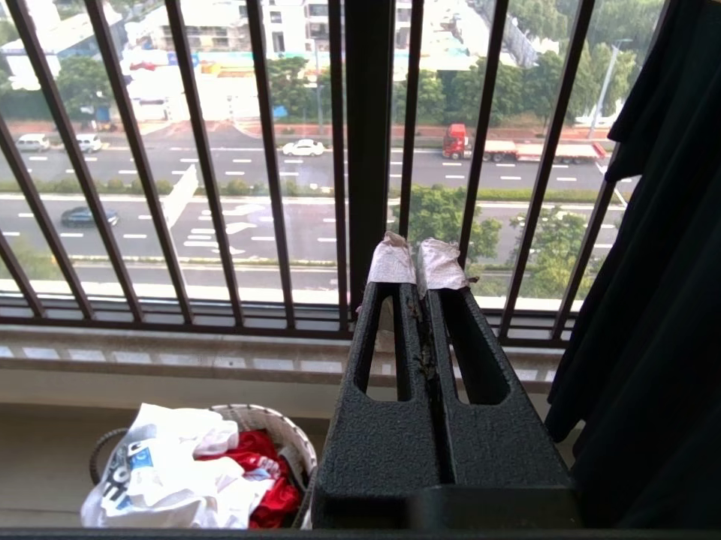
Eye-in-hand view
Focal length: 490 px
(1) How far into the scene is the surface at <195, 517>, counting from the camera?
1) 113.6cm
2) 72.9cm
Solution: 2)
(2) Identify the one closer to the camera: the surface at <592, 112> or the surface at <470, 254>.
1) the surface at <592, 112>
2) the surface at <470, 254>
Solution: 1)
(3) Need depth of the surface at <311, 310> from the camera.
1) 119.8cm
2) 280.6cm
3) 183.3cm
4) 429.5cm
Solution: 1)
(4) Along the viewing direction, how far away is the surface at <144, 406>?
1) 91.5cm
2) 59.4cm
Solution: 1)
(5) The surface at <43, 217> — depth?
1) 103.1cm
2) 48.8cm
Solution: 1)
(6) Estimate the real-world distance between the surface at <592, 112> and the surface at <144, 406>.
1) 96.5cm
2) 169.7cm
Solution: 1)
(7) Tell me the distance from the viewpoint to the surface at <280, 448>.
1) 95.5cm
2) 193.8cm
Solution: 1)
